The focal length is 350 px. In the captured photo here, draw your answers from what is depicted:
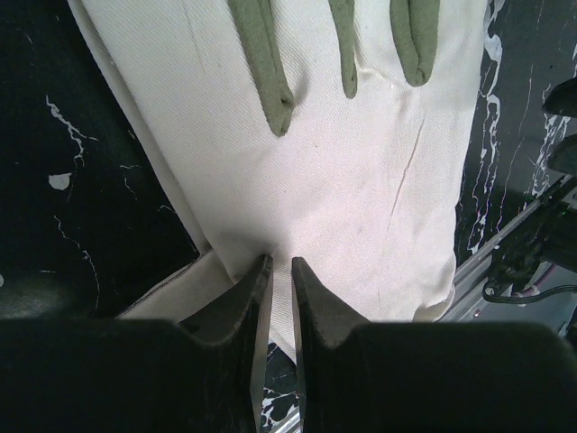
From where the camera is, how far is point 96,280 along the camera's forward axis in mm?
120

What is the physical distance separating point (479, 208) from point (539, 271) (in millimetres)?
244

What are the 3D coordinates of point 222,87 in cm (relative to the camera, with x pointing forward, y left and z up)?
(10.0, 1.7, 3.7)

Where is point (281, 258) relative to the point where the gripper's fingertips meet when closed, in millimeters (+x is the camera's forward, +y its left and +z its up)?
(1, -1, 2)

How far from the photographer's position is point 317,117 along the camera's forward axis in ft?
0.41

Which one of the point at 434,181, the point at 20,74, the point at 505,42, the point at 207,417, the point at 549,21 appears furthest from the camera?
the point at 549,21

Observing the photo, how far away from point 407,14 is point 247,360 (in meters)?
0.12

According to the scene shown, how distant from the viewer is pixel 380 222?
18.2 cm

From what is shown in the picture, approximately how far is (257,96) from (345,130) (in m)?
0.04

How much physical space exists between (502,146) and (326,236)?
0.615ft

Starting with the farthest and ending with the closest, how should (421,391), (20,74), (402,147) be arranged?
(402,147), (20,74), (421,391)

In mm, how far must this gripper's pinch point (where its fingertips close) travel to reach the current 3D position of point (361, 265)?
59

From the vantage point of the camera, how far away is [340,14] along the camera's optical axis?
0.359 ft

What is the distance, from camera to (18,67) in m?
0.09

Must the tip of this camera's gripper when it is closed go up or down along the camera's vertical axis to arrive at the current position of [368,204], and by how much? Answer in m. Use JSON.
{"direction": "up", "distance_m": 0.026}

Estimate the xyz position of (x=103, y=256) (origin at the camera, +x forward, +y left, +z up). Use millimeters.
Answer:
(118, 60, -12)

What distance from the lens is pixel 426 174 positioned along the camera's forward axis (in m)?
0.18

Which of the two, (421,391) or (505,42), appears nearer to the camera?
(421,391)

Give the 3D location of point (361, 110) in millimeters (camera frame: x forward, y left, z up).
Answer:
(136, -31, 42)

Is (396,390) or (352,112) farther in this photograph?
(352,112)

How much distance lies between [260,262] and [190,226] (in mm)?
29

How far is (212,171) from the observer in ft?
0.37

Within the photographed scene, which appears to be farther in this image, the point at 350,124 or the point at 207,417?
the point at 350,124

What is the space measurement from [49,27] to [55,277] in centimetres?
7.2

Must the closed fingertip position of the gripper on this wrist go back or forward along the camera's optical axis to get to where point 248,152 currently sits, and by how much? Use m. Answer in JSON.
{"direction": "back", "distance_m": 0.035}

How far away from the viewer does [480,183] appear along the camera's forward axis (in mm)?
265

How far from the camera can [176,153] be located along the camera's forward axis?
0.11 meters
